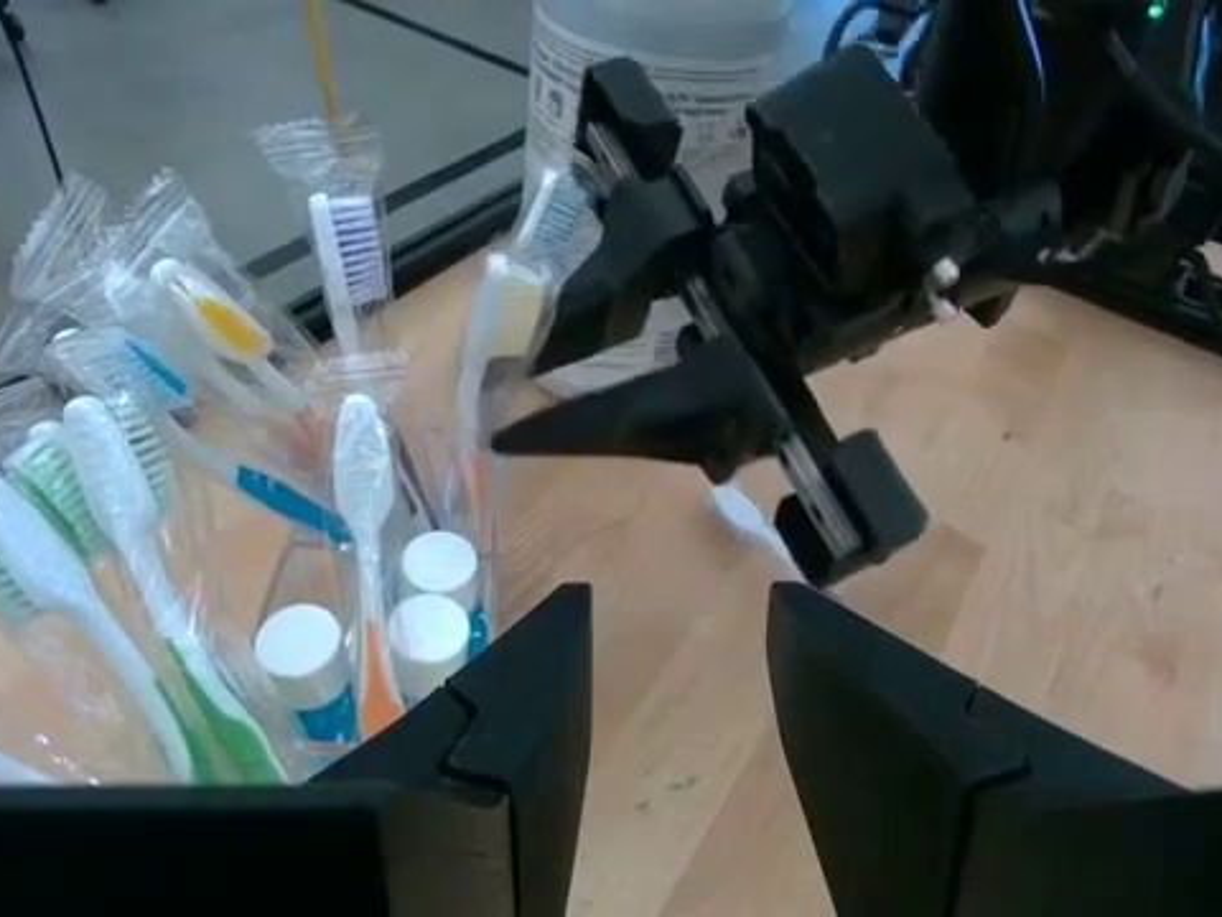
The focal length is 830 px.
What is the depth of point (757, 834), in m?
0.29
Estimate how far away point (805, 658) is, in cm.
9.0
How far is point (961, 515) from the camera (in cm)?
41.6
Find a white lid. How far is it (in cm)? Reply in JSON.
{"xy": [301, 658], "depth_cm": 21.6}
